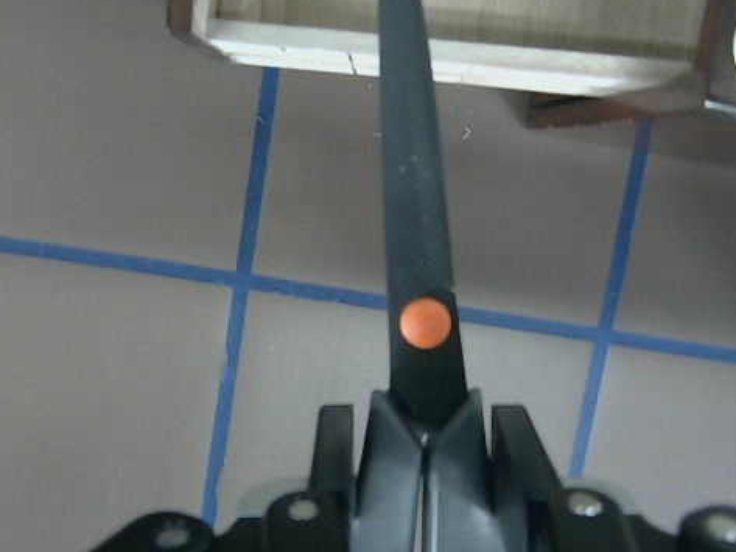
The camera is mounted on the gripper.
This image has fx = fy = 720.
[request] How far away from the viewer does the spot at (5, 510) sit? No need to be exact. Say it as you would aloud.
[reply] eighteen inches
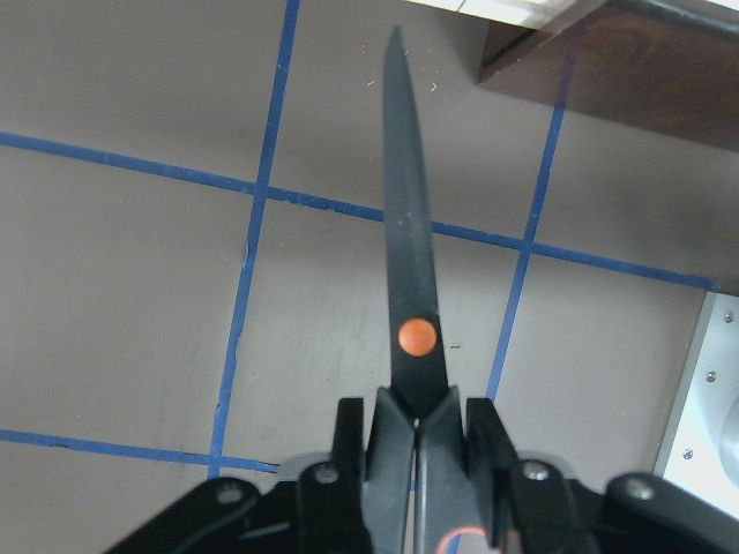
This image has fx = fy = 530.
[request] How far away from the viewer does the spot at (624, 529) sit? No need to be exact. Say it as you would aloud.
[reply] four inches
